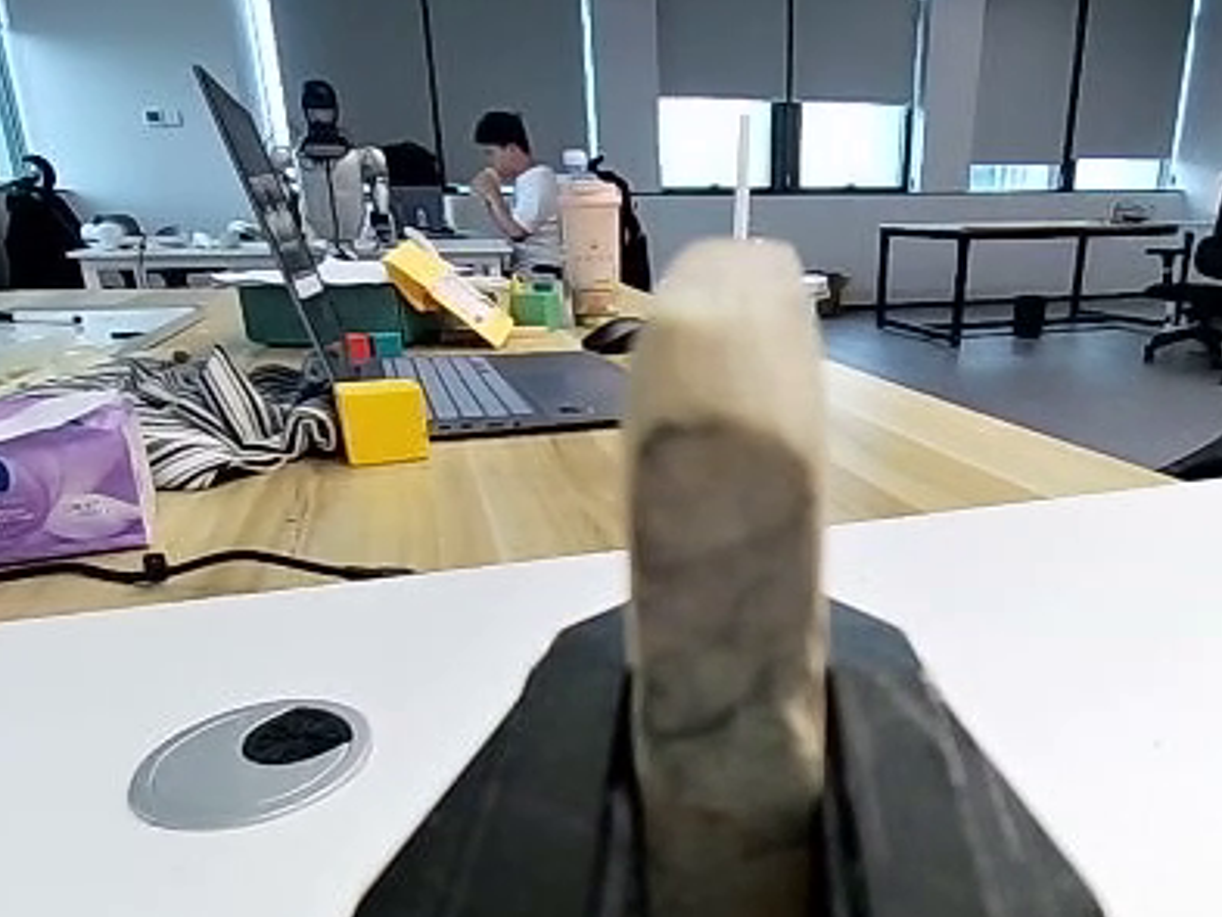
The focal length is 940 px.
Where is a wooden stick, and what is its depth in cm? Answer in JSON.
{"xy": [760, 604], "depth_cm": 6.0}
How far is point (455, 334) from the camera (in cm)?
80.4
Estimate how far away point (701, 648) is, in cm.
6.1
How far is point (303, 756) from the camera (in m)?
0.214
